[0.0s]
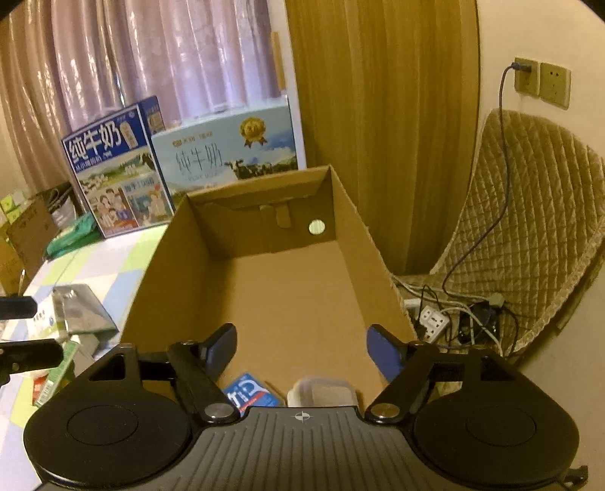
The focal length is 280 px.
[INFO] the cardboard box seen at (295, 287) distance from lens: 39.0 centimetres
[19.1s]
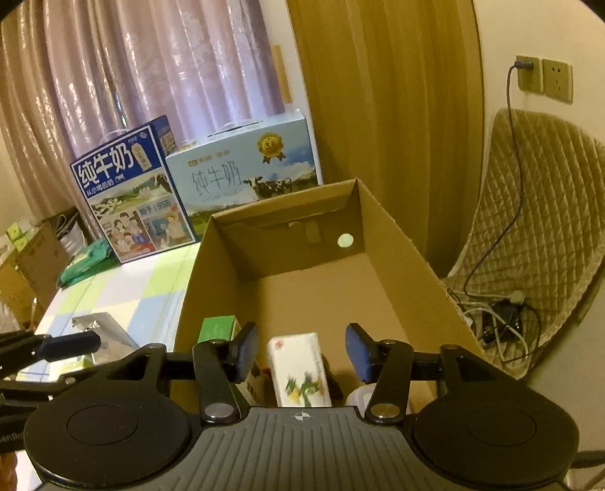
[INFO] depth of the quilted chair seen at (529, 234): 49.2 centimetres
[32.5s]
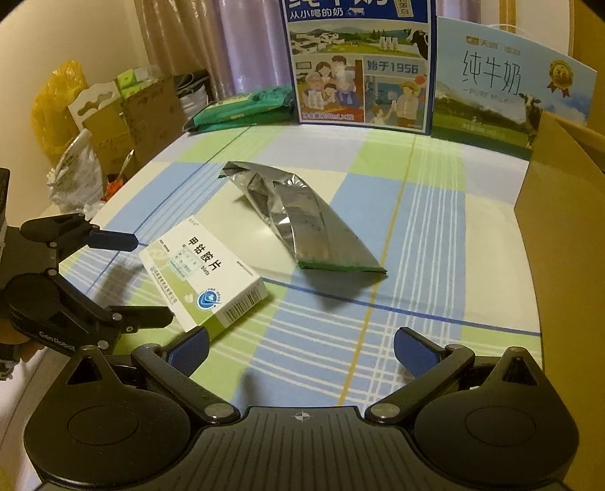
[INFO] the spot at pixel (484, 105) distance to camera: 30.5 centimetres
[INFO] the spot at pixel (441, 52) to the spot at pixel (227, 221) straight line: 37.1 centimetres
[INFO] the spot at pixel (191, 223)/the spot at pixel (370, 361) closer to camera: The spot at pixel (370, 361)
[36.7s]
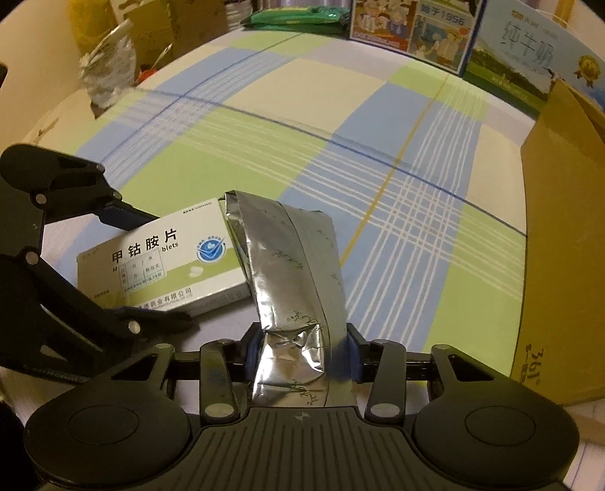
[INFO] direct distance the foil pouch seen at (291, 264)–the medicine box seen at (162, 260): 9.9 centimetres
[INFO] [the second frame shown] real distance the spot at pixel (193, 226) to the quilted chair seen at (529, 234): 75.4 centimetres
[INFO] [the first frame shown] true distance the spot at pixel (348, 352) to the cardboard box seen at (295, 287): 12.5 centimetres
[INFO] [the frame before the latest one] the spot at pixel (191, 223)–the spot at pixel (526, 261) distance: 33.6 centimetres
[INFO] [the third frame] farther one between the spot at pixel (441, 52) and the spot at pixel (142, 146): The spot at pixel (142, 146)
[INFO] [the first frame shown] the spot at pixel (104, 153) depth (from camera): 45.1 centimetres
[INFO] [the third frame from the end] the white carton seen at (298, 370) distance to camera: 20.9 centimetres
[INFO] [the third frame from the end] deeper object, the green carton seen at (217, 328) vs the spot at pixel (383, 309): The spot at pixel (383, 309)
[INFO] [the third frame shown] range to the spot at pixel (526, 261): 21.3 centimetres
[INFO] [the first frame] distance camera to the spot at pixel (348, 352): 30.2 centimetres
